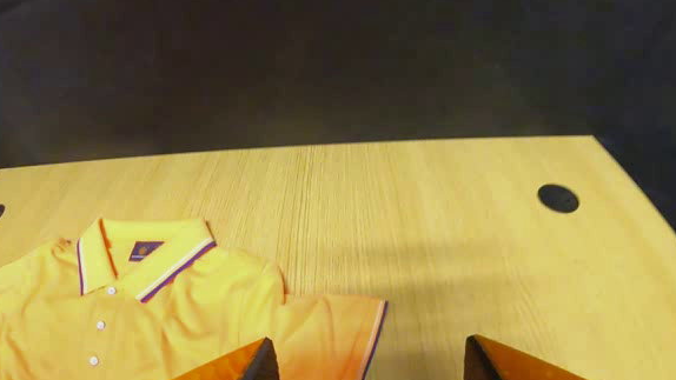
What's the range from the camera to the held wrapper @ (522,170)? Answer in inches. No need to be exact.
no held wrapper visible
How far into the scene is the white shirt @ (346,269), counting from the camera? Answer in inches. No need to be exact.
not in frame
how much deeper in the frame is point (411,82) than the shirt @ (125,325)
Answer in inches. No need to be exact.
roughly 5 inches
